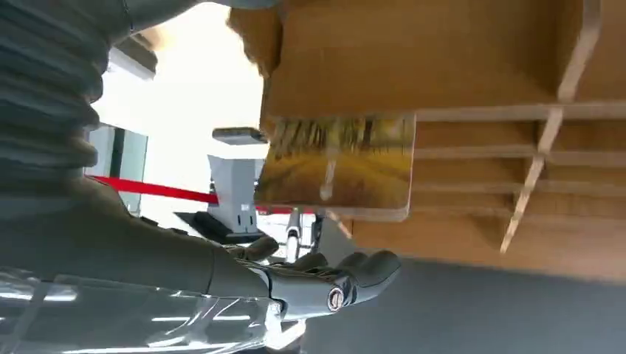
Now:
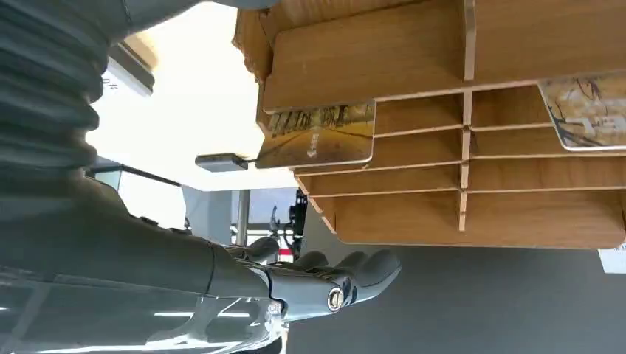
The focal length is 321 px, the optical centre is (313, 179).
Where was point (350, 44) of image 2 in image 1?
[387, 28]
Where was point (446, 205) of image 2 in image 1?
[491, 224]
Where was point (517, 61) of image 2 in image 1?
out of view
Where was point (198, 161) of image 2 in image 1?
[215, 135]
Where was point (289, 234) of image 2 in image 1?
hidden
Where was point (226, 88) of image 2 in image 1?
[238, 64]
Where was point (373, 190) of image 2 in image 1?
hidden
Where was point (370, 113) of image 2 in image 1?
[408, 135]
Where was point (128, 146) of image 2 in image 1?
[141, 117]
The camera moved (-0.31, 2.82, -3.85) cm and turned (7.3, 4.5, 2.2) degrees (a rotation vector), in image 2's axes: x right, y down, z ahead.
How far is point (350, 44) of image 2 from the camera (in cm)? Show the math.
In image 1: (387, 28)
Lens distortion: small
With the camera's turn undone = (387, 28) rotated by (-7.3, -4.5, -2.2) degrees = (353, 75)
Shift in y = 75 − 44 = 31 px
Pixels from centre = 75 − 179 = -104 px
Depth = (focal length × move down − pixels from centre × move ahead) ÷ shift = (321 × 2.82 − (-104) × (-3.85)) ÷ 31 = (905.22 − 400.4) ÷ 31 = 504.82 ÷ 31 = 16.3 cm
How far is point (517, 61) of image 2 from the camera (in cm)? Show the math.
In image 1: out of view, so can't triangulate
Depth ≈ 13.1 cm
